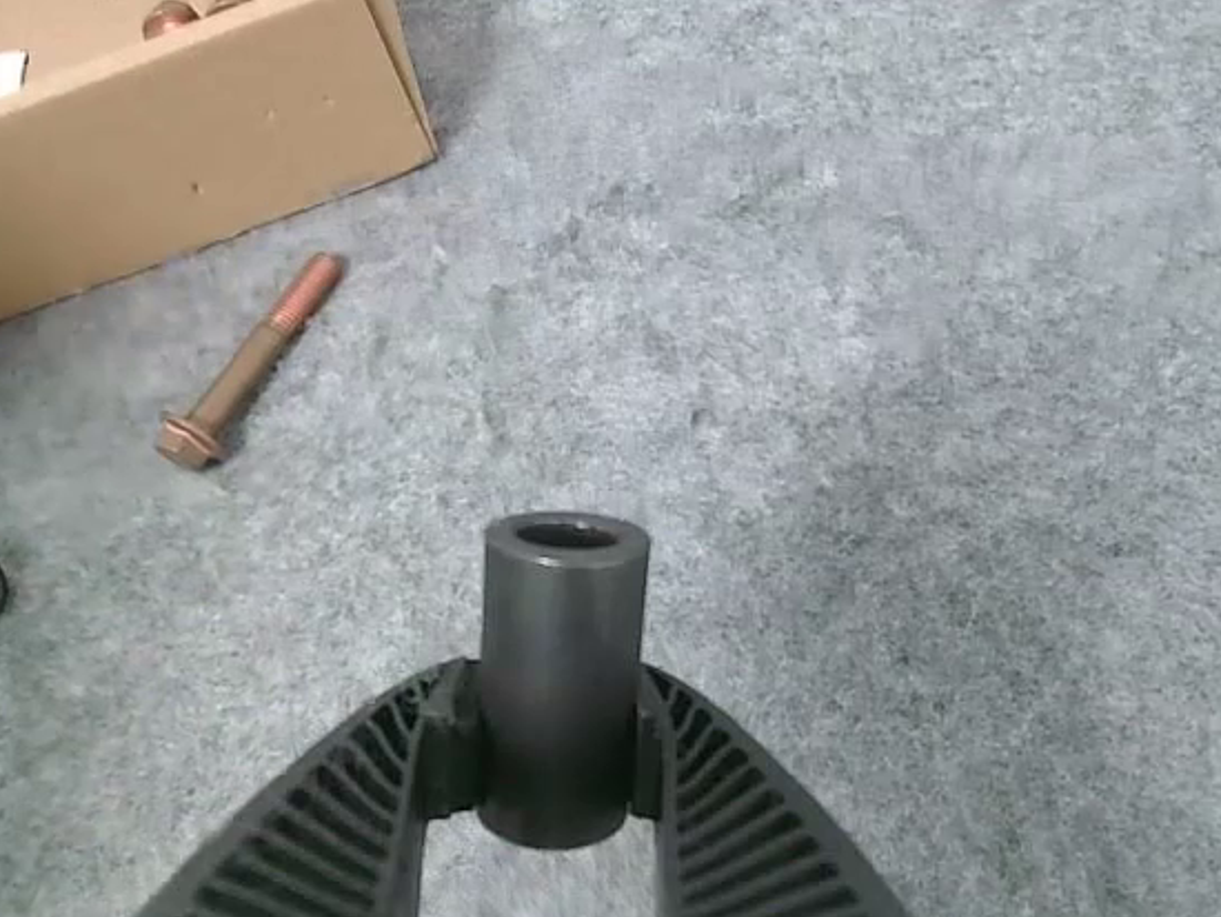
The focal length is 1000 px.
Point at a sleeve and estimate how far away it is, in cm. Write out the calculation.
Pixel: (562, 671)
Edges: (551, 849), (568, 514)
Span in pixels = √((568 − 551)² + (849 − 514)²) = 335 px
Actual span ≈ 4.2 cm
Distance = focal length × actual span ÷ span in pixels = 1000 × 4.2 ÷ 335 = 12.5 cm
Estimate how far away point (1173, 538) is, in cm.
24.1
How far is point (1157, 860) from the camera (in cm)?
21.7
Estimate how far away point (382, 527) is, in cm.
27.0
